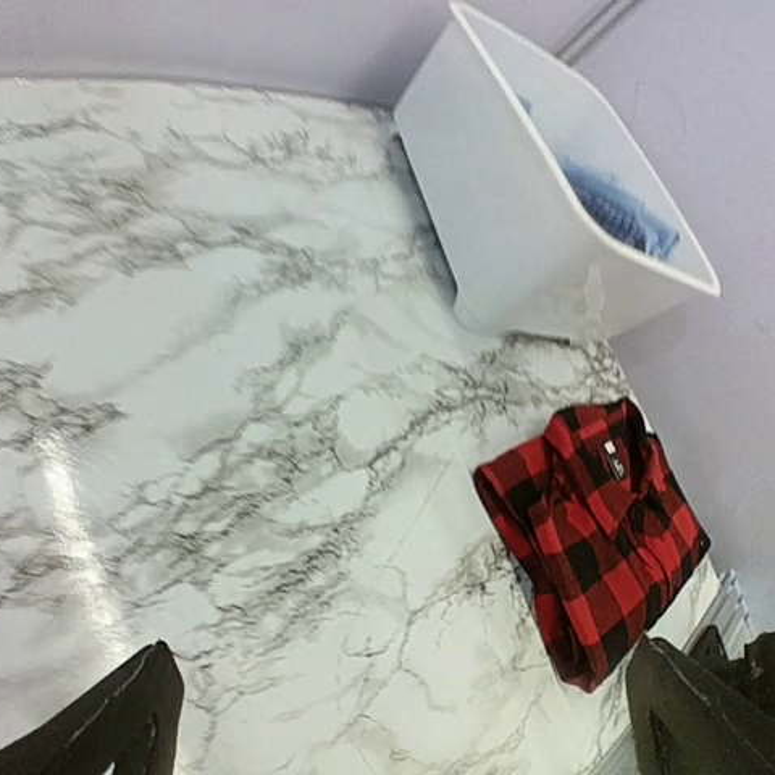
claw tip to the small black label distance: 42.7 cm
